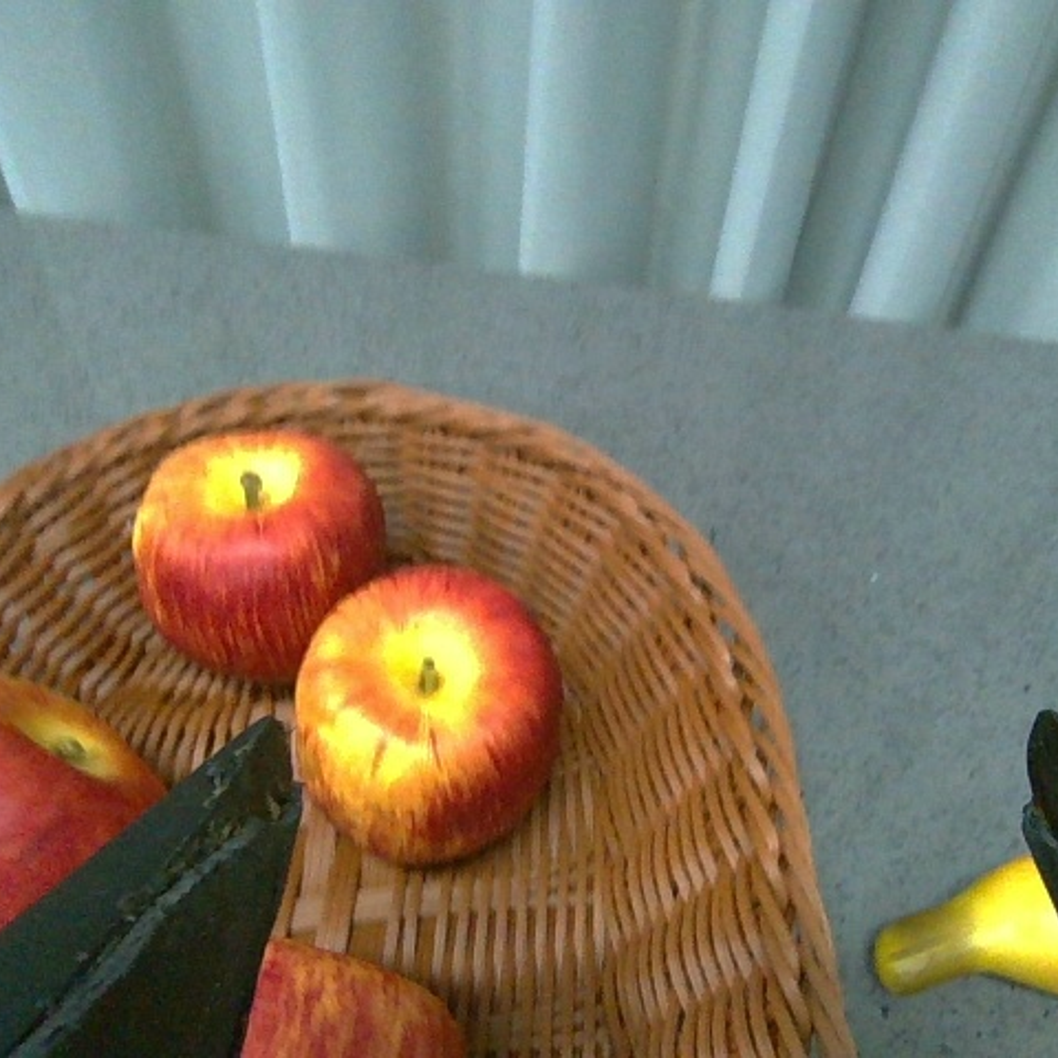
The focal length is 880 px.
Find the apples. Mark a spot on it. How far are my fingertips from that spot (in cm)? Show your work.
Where the fingertips would meet: pixel (641, 728), depth ≈ 10.2 cm
Apples: pixel (428, 710), depth ≈ 20.3 cm
Forward = object depth - fingertip depth = 20.3 - 10.2 = 10.1 cm
Right of the fingertips ≈ -4.0 cm
Down from the fingertips ≈ 1.7 cm
Straight-line distance = √(forward² + right² + down²) = √(10.1² + (-4.0)² + 1.7²) = 11.0 cm
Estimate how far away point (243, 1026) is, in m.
0.091
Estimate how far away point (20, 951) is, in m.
0.063
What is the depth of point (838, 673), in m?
0.314
